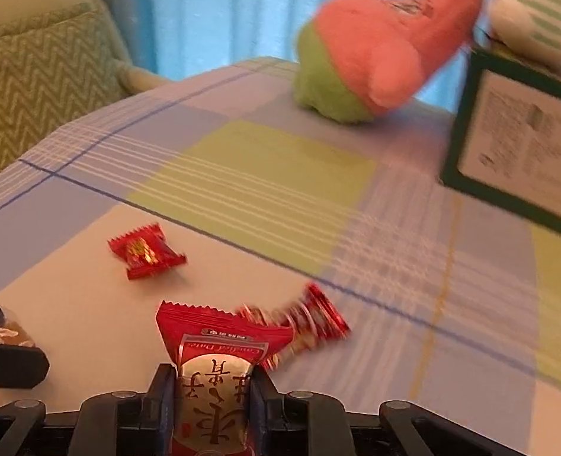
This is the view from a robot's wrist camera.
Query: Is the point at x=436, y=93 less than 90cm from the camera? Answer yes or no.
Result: yes
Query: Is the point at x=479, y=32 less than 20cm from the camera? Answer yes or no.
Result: no
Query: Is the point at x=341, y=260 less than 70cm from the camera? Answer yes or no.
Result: yes
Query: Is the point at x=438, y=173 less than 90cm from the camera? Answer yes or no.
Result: yes
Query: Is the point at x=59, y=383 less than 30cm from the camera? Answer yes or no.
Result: yes
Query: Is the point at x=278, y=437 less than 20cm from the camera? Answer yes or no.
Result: yes
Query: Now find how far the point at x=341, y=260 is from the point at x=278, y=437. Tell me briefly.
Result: ~19.2cm
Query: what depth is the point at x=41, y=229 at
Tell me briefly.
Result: 26.7cm.
